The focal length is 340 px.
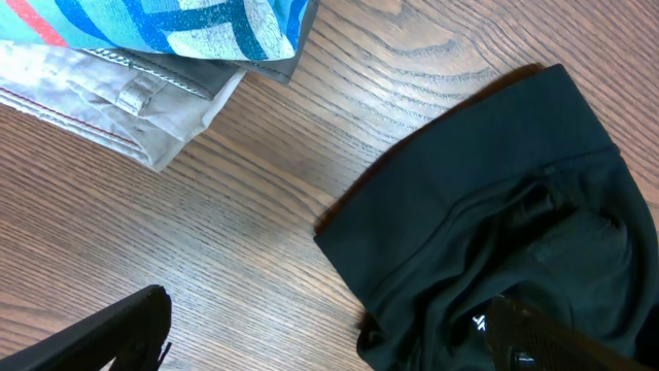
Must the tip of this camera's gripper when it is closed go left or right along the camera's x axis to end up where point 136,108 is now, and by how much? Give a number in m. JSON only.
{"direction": "left", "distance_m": 0.088}

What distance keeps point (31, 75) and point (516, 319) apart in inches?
9.03

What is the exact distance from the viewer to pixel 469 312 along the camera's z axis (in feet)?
0.730

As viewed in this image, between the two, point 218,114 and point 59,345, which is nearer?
point 59,345

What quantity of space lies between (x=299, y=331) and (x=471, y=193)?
0.510ft

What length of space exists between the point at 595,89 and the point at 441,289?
168 millimetres

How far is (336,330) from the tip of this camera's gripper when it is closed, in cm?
16.9

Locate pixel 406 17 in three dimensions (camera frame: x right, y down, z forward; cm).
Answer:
(4.4, -10.0, 19.6)

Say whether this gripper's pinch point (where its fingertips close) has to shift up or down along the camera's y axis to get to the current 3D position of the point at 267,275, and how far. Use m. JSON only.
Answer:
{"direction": "down", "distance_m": 0.028}

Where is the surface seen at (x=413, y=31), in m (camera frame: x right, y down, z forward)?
(0.049, -0.092, 0.198)

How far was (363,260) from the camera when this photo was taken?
0.696 ft

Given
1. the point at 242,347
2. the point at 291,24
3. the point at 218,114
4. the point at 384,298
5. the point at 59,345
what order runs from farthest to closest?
the point at 242,347 > the point at 384,298 > the point at 218,114 > the point at 291,24 > the point at 59,345

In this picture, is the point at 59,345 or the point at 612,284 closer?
the point at 59,345

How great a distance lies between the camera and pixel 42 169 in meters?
0.196

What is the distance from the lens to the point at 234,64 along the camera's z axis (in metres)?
0.151

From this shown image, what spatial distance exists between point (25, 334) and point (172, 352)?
0.095m

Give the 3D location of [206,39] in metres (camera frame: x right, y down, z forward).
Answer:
(-0.044, -0.052, 0.117)

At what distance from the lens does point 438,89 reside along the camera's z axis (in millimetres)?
209

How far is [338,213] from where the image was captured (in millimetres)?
213

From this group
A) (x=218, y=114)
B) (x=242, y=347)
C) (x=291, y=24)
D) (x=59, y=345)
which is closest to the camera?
(x=59, y=345)

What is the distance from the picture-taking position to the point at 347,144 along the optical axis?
21.2cm

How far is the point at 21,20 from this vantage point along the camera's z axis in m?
0.114

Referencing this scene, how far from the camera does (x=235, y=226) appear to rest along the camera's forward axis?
0.218m

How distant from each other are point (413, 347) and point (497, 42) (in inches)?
8.12

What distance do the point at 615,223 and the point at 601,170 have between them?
3.8 cm

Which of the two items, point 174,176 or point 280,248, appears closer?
point 174,176

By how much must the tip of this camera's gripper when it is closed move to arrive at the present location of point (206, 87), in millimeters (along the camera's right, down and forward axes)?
(-55, -78, 54)
